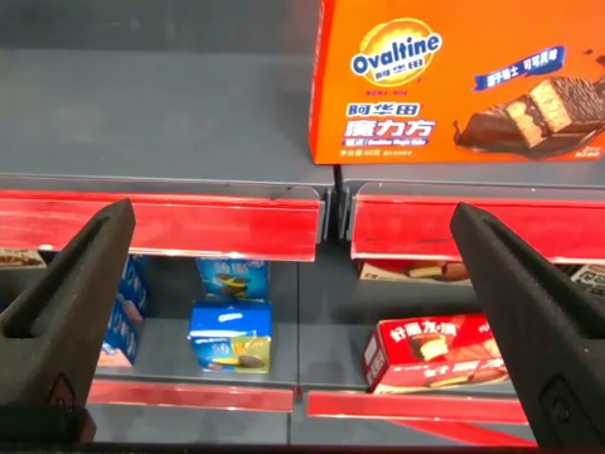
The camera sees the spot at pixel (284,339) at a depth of 62.2 cm.
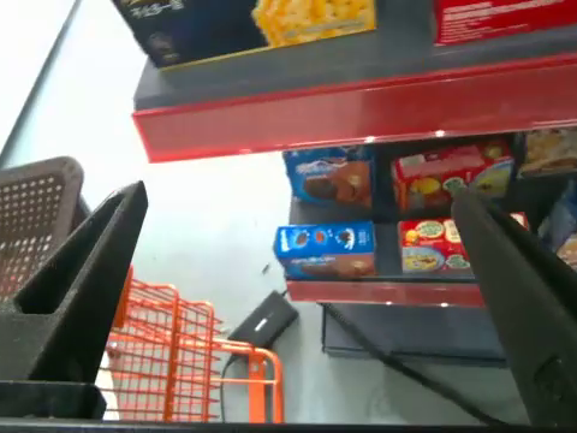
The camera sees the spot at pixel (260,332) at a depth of 102.4 cm.
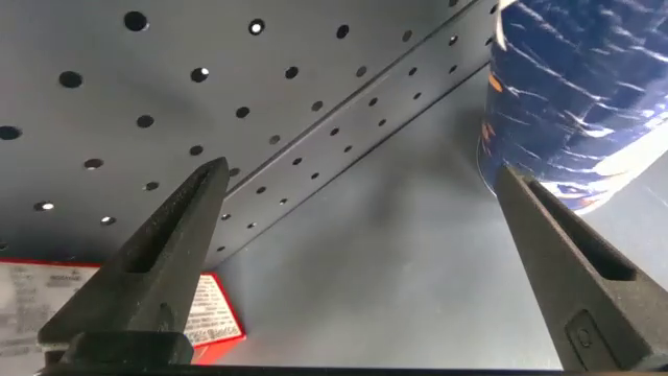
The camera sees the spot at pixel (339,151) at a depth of 19.2 cm.
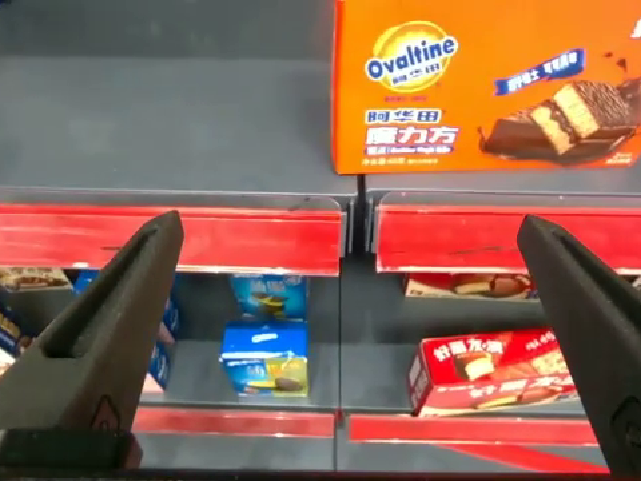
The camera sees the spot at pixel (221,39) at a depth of 35.8 cm.
